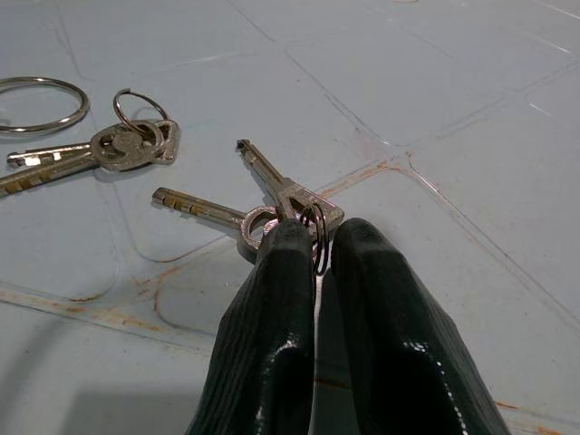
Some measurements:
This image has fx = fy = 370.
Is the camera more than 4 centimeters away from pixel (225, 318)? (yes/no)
Yes
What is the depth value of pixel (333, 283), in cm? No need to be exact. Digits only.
12
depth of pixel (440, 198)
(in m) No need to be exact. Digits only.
0.14
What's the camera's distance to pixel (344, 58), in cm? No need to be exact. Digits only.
22
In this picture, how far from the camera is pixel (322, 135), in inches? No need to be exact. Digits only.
6
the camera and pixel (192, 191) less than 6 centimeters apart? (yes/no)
No
